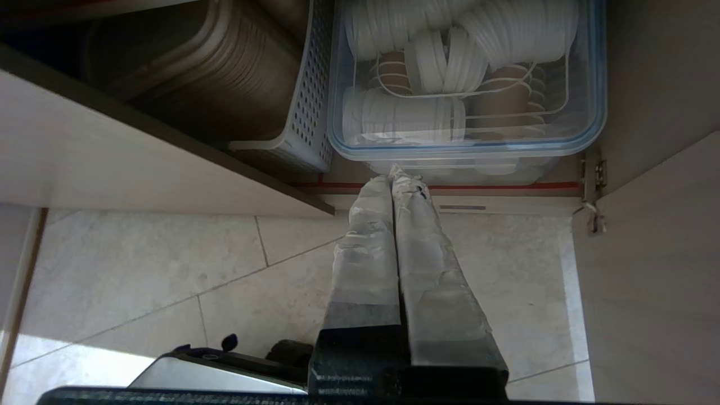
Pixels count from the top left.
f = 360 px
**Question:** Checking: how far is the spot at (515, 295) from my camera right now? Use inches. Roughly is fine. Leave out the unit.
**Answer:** 25

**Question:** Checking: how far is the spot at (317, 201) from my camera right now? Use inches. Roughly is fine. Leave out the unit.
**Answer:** 25

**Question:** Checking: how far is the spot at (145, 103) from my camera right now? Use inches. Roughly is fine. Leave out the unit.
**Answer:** 18

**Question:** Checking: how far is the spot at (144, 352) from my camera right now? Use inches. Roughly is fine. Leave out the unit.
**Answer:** 33

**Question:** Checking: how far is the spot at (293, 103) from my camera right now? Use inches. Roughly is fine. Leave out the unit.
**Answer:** 20

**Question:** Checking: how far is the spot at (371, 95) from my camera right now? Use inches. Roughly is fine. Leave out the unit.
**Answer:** 18

